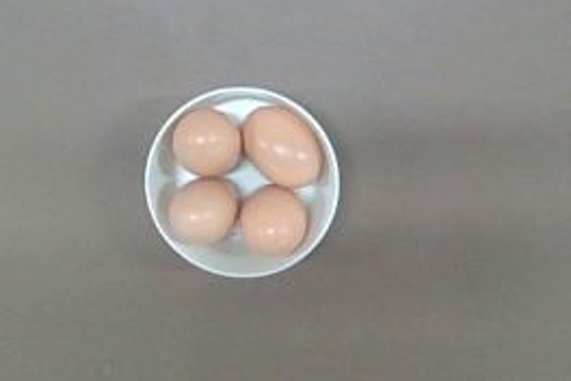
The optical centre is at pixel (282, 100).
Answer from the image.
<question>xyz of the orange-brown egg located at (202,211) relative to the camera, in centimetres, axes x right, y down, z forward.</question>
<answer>-4.9, 6.7, 51.3</answer>
